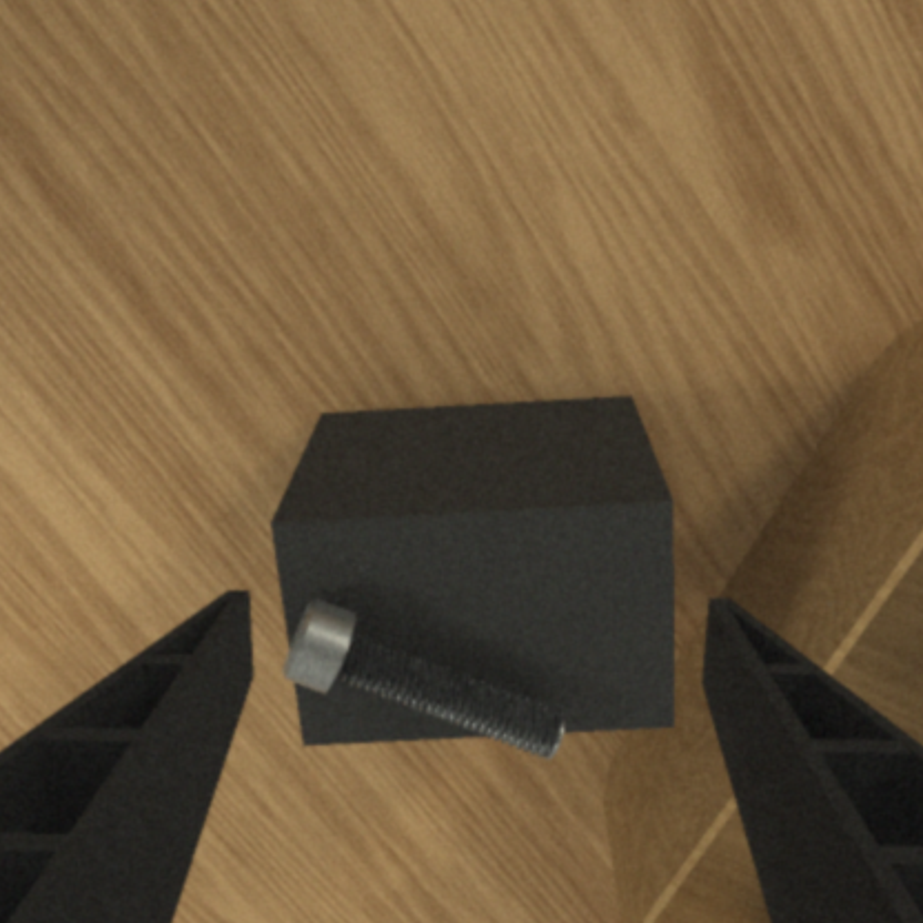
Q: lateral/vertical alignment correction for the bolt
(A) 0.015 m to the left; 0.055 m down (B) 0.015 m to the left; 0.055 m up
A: A
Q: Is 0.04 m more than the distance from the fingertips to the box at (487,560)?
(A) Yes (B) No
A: B
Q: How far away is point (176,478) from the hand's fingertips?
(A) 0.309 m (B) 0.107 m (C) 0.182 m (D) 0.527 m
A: C
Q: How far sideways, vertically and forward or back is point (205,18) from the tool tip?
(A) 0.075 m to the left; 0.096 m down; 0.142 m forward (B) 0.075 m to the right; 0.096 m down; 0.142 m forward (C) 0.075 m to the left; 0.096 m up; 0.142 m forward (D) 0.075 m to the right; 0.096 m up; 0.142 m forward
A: C
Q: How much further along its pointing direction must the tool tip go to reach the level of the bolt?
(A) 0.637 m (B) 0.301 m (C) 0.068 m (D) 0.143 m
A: C
